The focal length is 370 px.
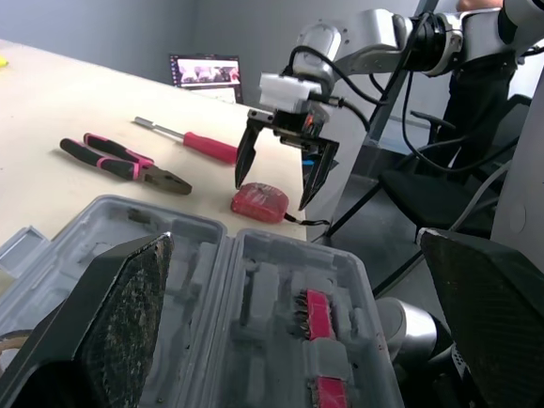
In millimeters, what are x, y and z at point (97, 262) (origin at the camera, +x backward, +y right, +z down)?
(-72, -35, 12)

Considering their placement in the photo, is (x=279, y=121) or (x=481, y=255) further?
(x=279, y=121)

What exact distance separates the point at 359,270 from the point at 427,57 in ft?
0.799

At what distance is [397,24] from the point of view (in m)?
0.381

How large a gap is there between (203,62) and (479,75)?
0.801 m

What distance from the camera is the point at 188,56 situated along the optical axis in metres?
0.988

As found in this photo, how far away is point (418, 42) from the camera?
0.384m

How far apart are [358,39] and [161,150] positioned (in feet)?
0.865

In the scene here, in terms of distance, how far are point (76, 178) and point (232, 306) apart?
22.1 cm

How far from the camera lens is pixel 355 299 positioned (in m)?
0.294

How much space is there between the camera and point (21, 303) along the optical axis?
21.0cm

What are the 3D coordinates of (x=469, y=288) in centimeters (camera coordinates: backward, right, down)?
(-8.1, 4.3, 1.8)

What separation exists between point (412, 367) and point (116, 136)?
42.5 centimetres

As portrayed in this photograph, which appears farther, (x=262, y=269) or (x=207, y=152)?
(x=207, y=152)

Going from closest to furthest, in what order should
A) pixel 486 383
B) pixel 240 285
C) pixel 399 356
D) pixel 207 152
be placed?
pixel 486 383 → pixel 240 285 → pixel 399 356 → pixel 207 152

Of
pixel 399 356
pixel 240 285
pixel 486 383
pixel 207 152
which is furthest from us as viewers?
pixel 207 152

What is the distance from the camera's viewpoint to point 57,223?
29.6 centimetres

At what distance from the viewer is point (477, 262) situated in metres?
0.078

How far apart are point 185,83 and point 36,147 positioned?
65.0 centimetres

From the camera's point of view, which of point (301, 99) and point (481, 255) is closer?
point (481, 255)

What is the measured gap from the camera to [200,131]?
55.7 centimetres

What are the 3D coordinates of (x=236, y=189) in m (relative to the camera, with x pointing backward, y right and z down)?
(-0.428, -0.041, -0.016)

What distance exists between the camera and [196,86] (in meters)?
1.021
